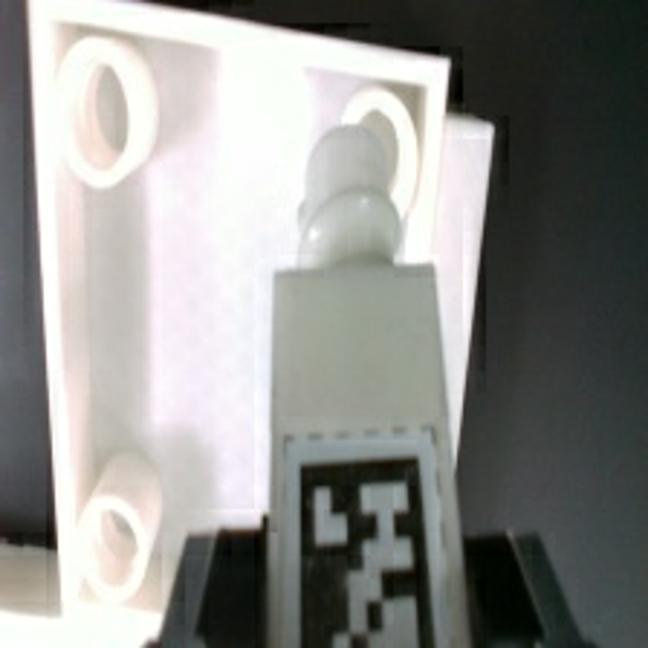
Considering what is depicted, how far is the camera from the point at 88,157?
0.196m

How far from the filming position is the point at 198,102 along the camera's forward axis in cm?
21.5

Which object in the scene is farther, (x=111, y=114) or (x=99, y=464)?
(x=99, y=464)

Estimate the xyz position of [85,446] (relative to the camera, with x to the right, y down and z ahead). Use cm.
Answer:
(-12.2, 3.6, 23.1)

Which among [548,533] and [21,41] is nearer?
[21,41]

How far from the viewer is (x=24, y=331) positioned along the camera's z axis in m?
0.229

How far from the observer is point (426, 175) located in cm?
19.4

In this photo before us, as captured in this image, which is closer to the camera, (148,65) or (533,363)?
(148,65)

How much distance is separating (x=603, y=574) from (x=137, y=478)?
0.257 metres

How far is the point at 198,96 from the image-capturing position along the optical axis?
21.4 centimetres

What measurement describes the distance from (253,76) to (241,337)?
0.237ft

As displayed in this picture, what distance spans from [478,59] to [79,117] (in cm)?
17.9

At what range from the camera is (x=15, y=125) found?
21.5cm

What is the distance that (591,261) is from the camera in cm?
23.1

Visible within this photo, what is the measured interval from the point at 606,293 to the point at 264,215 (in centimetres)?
17.4

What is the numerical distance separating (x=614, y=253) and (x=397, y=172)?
0.396 ft

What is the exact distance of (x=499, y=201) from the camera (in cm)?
22.5

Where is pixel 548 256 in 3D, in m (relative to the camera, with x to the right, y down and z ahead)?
(0.110, -0.018, 0.230)

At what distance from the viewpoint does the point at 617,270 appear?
0.760 feet

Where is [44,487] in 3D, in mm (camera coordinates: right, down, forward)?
(-151, 50, 243)
